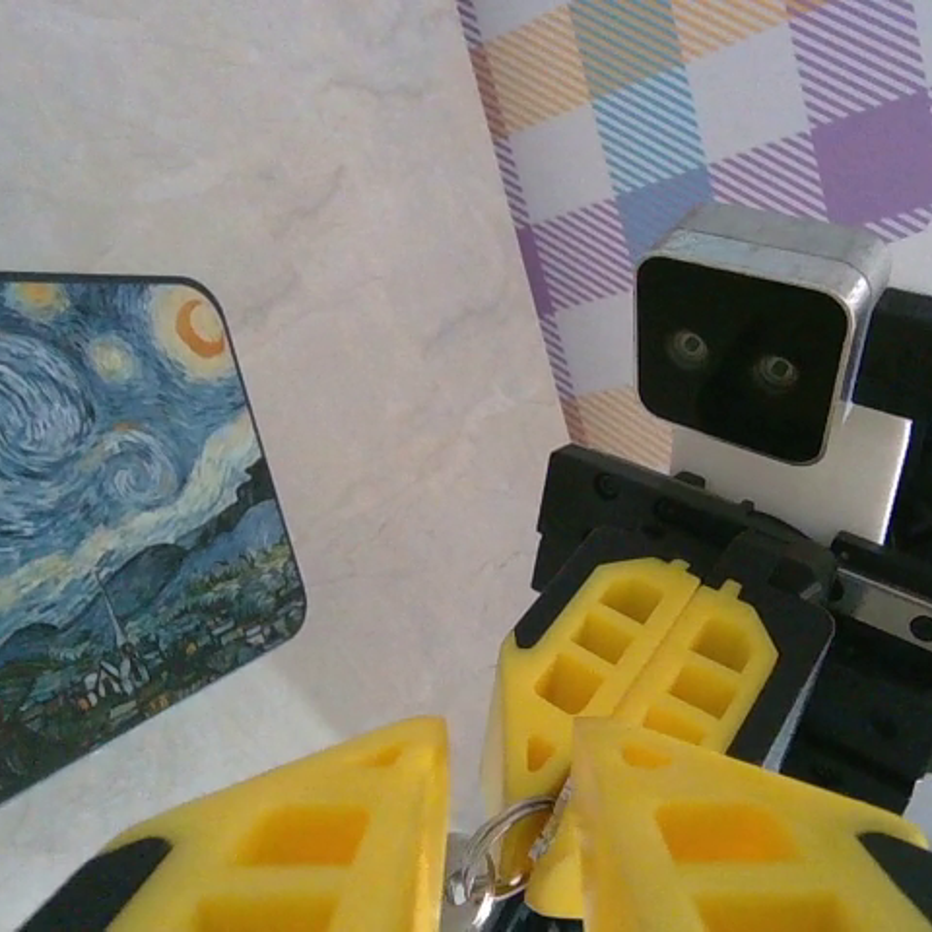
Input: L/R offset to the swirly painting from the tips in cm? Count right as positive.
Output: -11.3
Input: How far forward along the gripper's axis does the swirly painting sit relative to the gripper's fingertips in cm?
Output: 10.7
